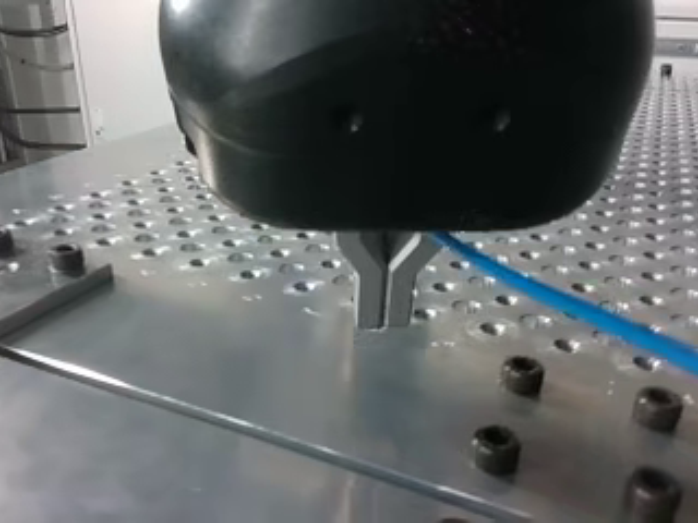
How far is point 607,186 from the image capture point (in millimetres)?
320

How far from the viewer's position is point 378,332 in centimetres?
18.4

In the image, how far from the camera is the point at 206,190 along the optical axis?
296 mm

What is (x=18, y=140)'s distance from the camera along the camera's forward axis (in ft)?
6.438

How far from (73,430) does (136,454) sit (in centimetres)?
1.7

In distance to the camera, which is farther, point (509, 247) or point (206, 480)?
point (509, 247)

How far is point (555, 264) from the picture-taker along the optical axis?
0.232m

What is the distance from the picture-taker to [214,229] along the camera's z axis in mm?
255

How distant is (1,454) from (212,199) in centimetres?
16.7

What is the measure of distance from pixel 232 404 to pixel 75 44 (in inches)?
65.45

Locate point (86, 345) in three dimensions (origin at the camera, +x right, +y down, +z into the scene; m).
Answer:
(-0.069, 0.022, 0.173)

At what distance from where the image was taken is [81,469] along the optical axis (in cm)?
13.0

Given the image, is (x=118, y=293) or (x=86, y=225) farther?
(x=86, y=225)

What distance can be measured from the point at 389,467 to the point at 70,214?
0.185m

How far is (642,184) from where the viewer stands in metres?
0.325

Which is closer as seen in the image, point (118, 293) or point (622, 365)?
point (622, 365)

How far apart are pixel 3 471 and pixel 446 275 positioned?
141mm

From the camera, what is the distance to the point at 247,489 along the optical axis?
127 millimetres

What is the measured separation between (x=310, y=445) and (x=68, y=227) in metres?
0.156

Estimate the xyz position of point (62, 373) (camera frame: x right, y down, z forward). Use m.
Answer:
(-0.071, 0.028, 0.163)

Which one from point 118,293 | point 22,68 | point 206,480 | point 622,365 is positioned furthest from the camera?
point 22,68

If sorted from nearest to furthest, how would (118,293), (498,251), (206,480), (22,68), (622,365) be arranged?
(206,480)
(622,365)
(118,293)
(498,251)
(22,68)

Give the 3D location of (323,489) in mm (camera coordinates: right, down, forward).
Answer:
(-5, 44, 127)
